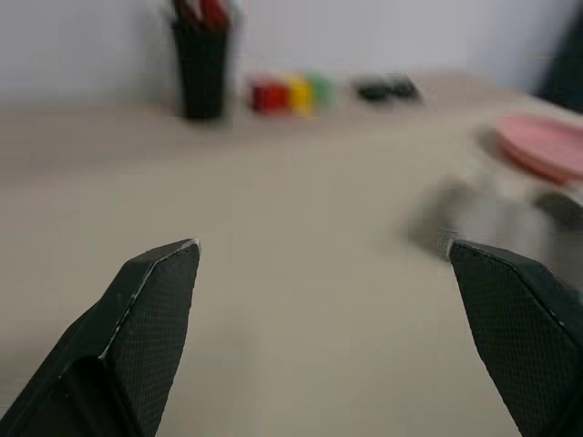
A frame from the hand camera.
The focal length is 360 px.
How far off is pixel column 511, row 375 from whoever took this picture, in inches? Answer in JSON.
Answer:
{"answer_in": 2.9}
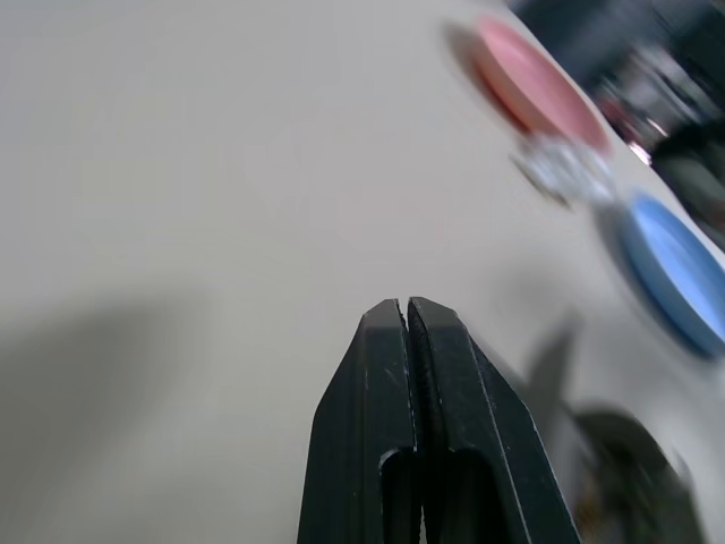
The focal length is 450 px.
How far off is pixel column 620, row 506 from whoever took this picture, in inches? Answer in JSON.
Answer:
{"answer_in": 7.9}
